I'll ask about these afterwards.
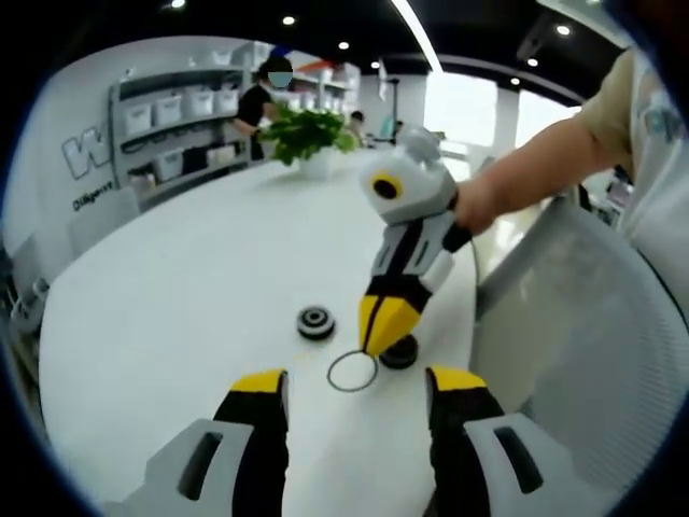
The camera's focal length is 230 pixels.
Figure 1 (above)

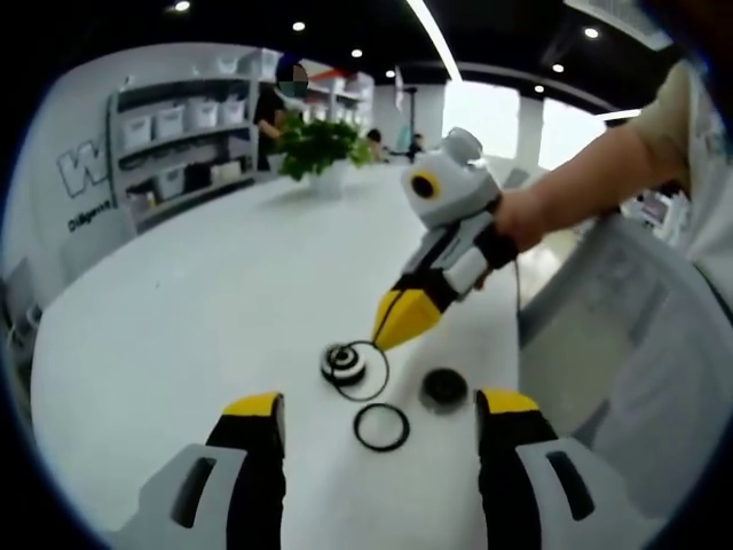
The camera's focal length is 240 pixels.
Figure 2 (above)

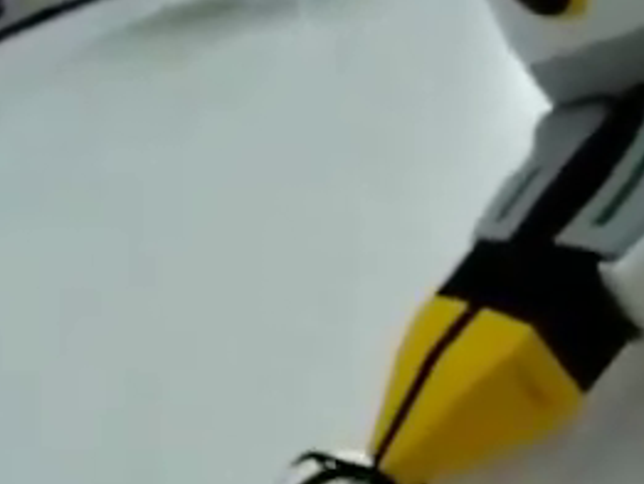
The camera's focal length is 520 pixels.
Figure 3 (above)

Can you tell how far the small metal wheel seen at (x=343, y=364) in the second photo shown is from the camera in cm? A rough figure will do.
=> approximately 21 cm
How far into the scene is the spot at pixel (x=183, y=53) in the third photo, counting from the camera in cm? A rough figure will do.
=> approximately 54 cm
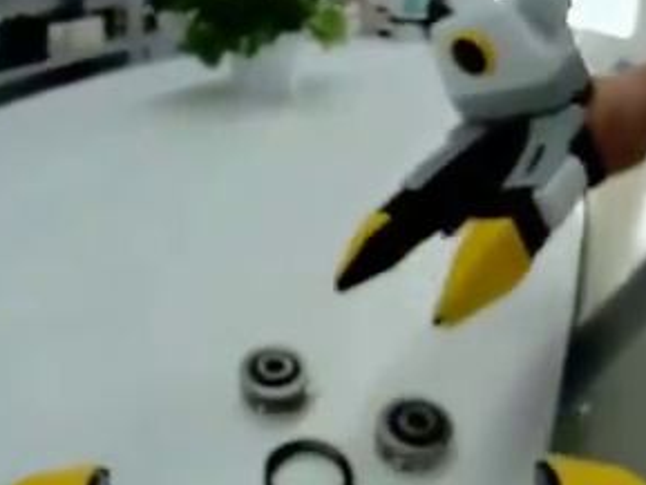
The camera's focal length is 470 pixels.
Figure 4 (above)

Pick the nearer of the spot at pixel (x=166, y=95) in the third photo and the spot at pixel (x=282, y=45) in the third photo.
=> the spot at pixel (x=166, y=95) in the third photo
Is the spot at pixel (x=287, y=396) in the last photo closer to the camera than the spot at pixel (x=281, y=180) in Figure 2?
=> yep
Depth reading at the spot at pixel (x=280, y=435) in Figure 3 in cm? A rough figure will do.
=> approximately 16 cm
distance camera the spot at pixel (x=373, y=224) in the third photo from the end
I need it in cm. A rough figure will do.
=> approximately 56 cm
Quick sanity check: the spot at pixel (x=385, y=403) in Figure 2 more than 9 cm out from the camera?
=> yep
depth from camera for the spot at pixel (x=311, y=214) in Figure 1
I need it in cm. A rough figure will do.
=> approximately 54 cm
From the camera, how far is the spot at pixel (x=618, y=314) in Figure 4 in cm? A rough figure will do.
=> approximately 31 cm
